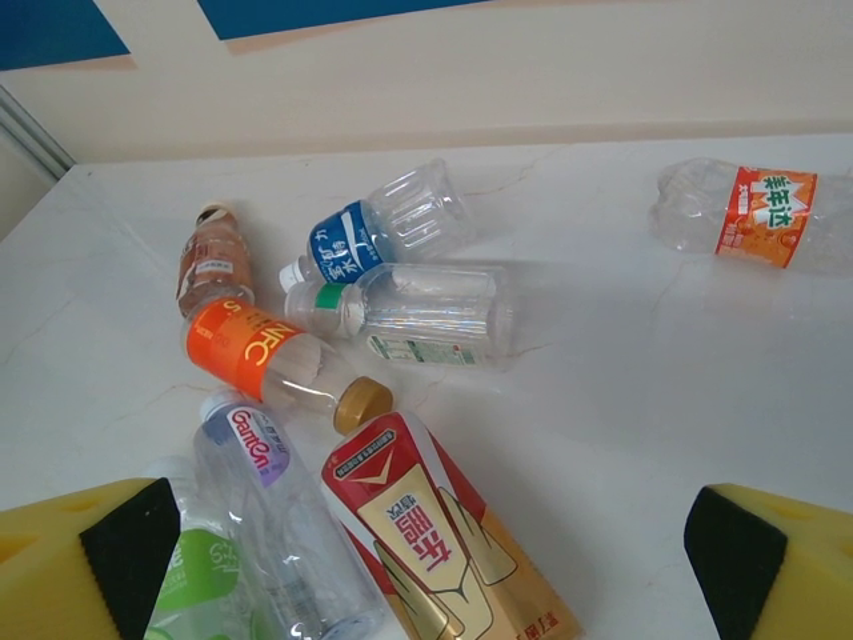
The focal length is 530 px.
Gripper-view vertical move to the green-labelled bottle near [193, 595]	down
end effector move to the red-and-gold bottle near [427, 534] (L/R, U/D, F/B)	left by 0.1 cm; down by 12.2 cm; forward by 10.0 cm
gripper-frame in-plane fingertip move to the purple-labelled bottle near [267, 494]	left by 8.9 cm; down by 14.3 cm
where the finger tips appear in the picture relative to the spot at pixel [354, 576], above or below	above
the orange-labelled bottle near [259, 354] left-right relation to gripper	left
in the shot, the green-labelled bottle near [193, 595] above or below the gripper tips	below
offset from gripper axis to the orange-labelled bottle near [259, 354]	left by 11.0 cm; down by 10.0 cm
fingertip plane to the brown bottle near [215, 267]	30.9 cm
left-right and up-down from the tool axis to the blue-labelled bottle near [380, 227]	left by 3.6 cm; down by 4.1 cm
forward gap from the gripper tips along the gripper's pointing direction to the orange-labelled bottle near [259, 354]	22.4 cm
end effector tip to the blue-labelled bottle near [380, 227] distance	31.1 cm
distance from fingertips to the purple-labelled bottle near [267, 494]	22.1 cm
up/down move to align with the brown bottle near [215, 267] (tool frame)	down by 7.3 cm
